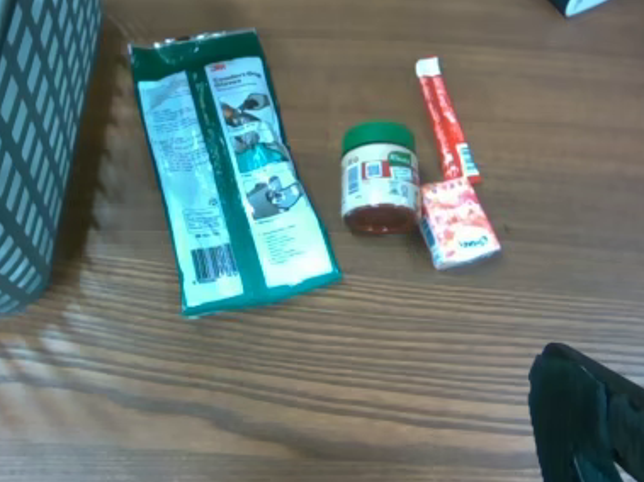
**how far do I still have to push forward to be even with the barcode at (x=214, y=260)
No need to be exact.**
Approximately 33 cm.

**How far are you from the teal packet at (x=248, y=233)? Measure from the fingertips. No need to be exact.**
About 39 cm straight-line.

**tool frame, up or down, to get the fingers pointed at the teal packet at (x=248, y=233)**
It's down in the gripper's frame.

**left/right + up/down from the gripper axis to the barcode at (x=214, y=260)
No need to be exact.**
Shift 3 cm left and 20 cm down.

